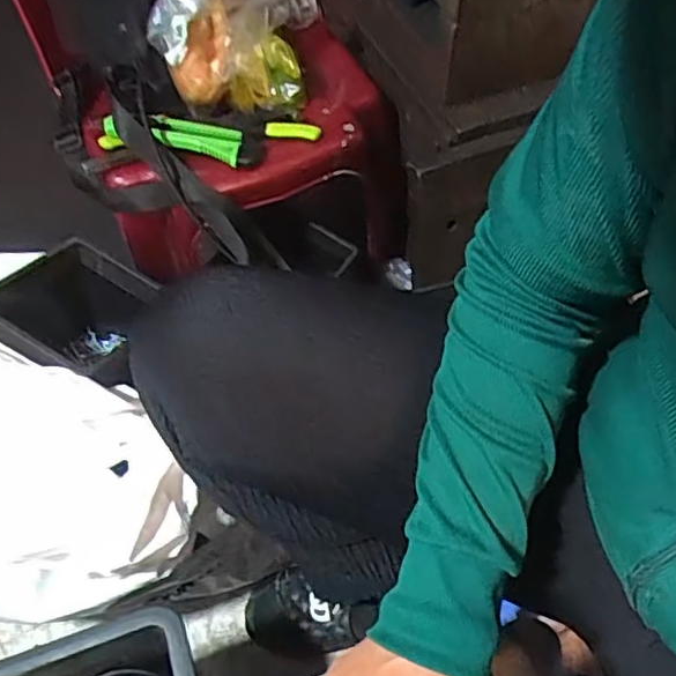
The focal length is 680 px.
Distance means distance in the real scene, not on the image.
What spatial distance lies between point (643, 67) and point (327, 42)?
65.0 cm

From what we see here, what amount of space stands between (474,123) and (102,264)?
401 mm

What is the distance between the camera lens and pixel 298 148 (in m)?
0.724

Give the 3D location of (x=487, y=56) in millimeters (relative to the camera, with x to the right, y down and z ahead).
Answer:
(151, -280, 701)

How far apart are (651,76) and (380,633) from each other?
303 millimetres

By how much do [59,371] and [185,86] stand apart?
0.319 meters

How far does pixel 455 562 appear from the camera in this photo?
35.5 centimetres

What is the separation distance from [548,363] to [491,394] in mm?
37

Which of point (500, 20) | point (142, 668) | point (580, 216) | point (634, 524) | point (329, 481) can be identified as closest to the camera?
point (580, 216)

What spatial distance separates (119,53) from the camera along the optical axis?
72.2 cm

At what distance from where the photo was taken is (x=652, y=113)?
23.6 cm

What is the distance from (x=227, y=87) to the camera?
722mm

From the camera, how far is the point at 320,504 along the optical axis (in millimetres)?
477

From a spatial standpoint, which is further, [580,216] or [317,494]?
[317,494]

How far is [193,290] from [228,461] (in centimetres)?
11.6

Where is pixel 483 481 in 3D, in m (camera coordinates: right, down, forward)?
(0.083, 0.082, 0.376)

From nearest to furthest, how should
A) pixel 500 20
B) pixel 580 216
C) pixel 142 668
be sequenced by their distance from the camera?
pixel 580 216 < pixel 142 668 < pixel 500 20

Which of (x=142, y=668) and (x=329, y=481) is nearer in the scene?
(x=329, y=481)

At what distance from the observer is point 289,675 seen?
72.2cm

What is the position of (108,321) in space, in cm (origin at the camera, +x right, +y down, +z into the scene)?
(-23.2, -1.3, 72.6)

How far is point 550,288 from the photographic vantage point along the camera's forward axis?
1.156 feet

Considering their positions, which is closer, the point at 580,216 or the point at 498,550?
the point at 580,216

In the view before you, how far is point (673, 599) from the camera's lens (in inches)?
12.94
